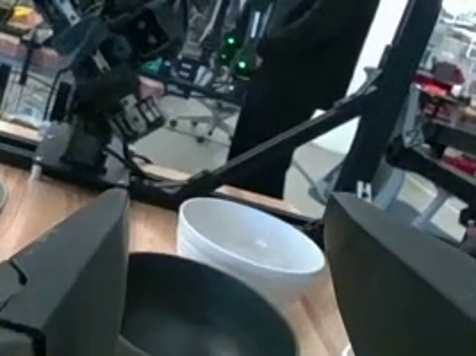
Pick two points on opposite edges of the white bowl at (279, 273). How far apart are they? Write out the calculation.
True size ≈ 14.9 cm
Edges: (179, 210), (313, 281)
Apparent size = √((313 - 179)² + (281 - 210)²) = 152 px
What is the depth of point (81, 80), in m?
0.71
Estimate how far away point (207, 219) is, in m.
0.63
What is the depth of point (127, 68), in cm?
64.1
